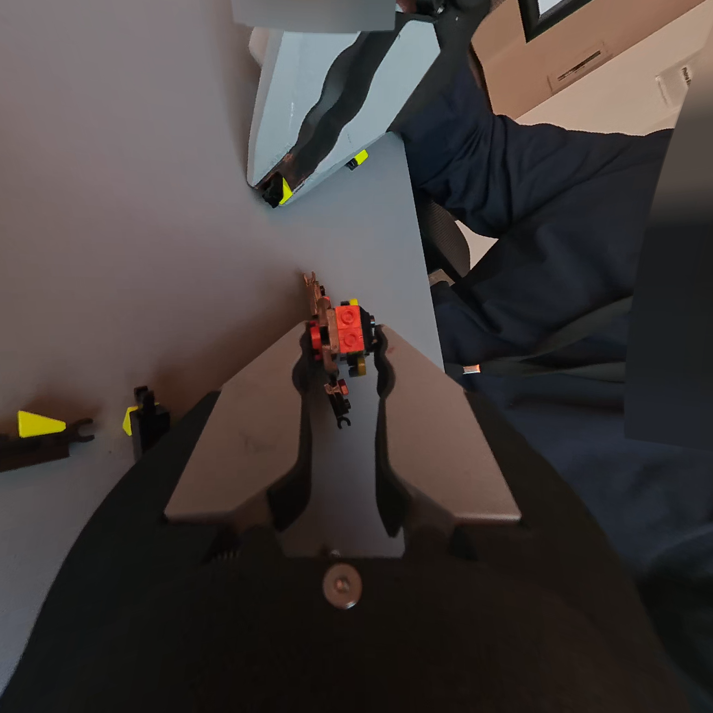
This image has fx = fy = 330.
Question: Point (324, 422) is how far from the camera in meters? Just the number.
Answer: 0.156

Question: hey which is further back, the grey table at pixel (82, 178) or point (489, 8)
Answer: point (489, 8)

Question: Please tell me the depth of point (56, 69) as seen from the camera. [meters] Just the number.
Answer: 0.101

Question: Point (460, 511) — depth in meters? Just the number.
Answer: 0.065

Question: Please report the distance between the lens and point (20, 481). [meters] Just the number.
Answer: 0.075

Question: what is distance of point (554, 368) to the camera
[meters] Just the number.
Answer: 0.294

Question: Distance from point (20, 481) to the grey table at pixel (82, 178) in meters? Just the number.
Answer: 0.089

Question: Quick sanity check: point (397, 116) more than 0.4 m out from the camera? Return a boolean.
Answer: false

